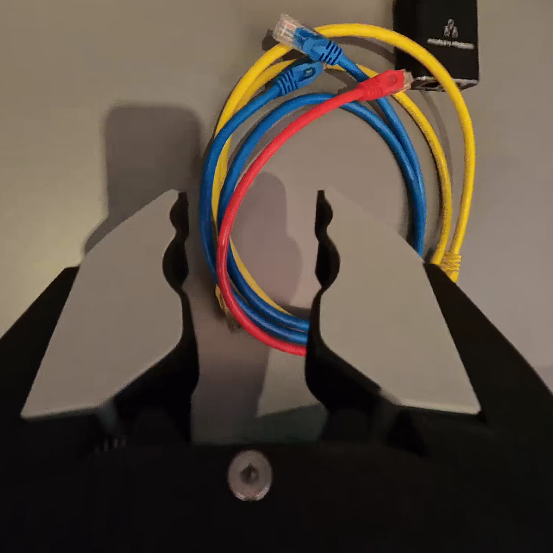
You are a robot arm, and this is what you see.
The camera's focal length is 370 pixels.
> closest to cam between point column 196, row 108 and point column 463, row 336? Tell me briefly.
Should be point column 463, row 336.
> how far point column 87, row 206 from point column 463, row 336
In centimeters, please. Tell me briefly.
About 17 cm apart.
> Is it point column 476, row 251 or point column 87, row 206 that's closer to the camera? Tell me briefly.
Point column 87, row 206.
> What distance separates point column 289, row 115 from the camera? In centimeters, please. Tell me briefly.
21 cm, roughly.
> From this vantage point, how far off is point column 176, row 234? In centimeters, please. Tell me briefly.
10 cm.
> From the camera's point of view, is point column 257, row 119 more than 40 cm away?
no
